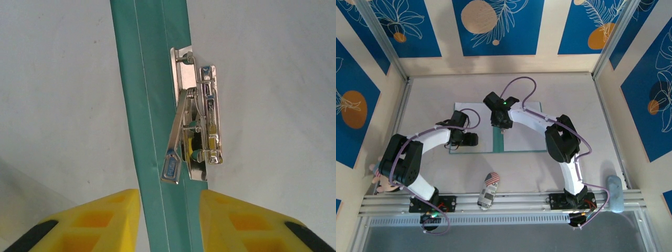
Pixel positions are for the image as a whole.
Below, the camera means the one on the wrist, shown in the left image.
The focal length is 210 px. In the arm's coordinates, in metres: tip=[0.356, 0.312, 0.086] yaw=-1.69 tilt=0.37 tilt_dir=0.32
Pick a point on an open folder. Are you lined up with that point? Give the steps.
Open folder: pixel (153, 105)
Where the gripper would land: (182, 162)
Gap right in the image ≈ -0.023 m
Gap up in the image ≈ 0.041 m
Image right, in the arm's axes = (cos(yaw), sin(yaw)) = (cos(-1.69), sin(-1.69)) = (-0.119, -0.993)
Image up, in the arm's axes = (-sin(yaw), cos(yaw)) = (0.993, -0.119)
Move = gap right * image right + gap up * image up = -0.023 * (-0.119, -0.993) + 0.041 * (0.993, -0.119) = (0.043, 0.018) m
Target = tip + move = (0.356, 0.312) + (0.043, 0.018) = (0.399, 0.330) m
Length of the move = sqrt(0.043^2 + 0.018^2) = 0.047 m
Lined up (within 0.02 m)? 0.047 >= 0.02, so no
